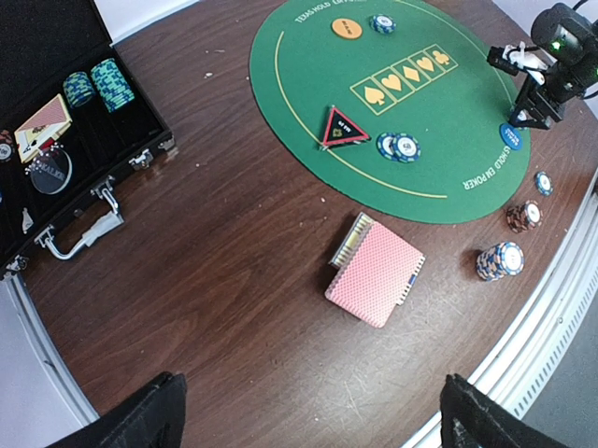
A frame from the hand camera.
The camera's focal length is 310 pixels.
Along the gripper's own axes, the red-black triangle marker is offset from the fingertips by 2 inches right, 2 inches up and 13 inches forward.
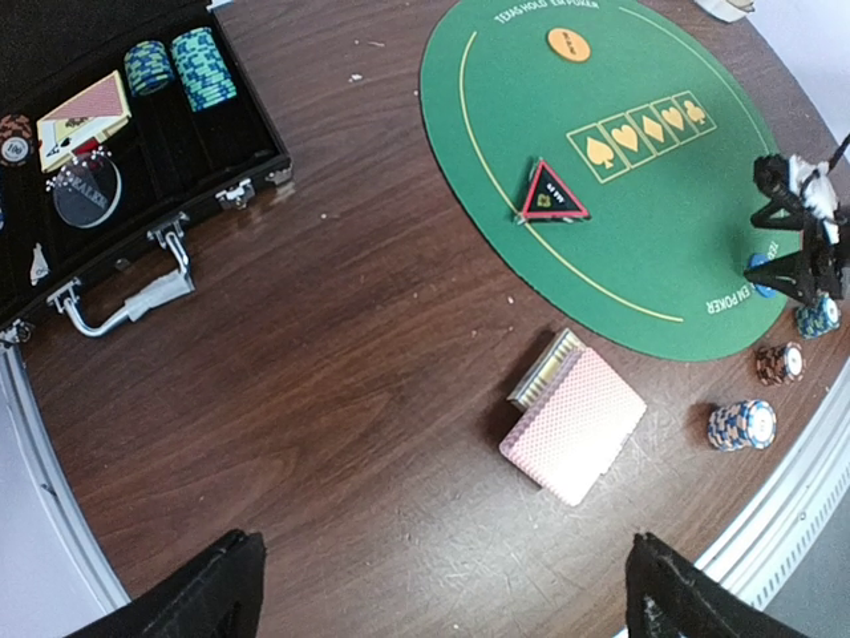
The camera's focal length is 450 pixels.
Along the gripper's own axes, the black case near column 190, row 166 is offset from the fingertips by 8 inches left, 3 inches up and 10 inches forward.
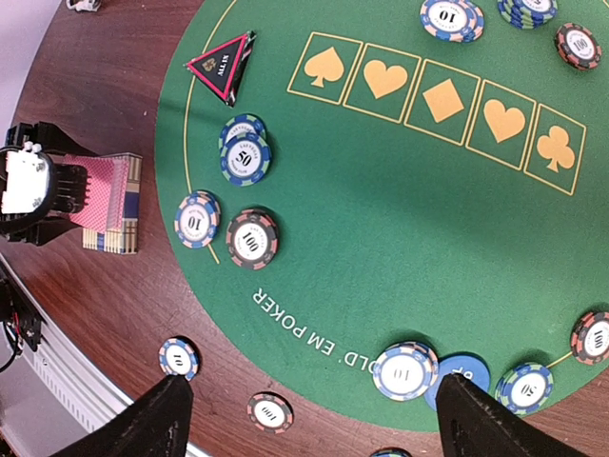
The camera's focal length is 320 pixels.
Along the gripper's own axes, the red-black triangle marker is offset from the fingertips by 3 inches left, 4 inches up and 8 inches forward.
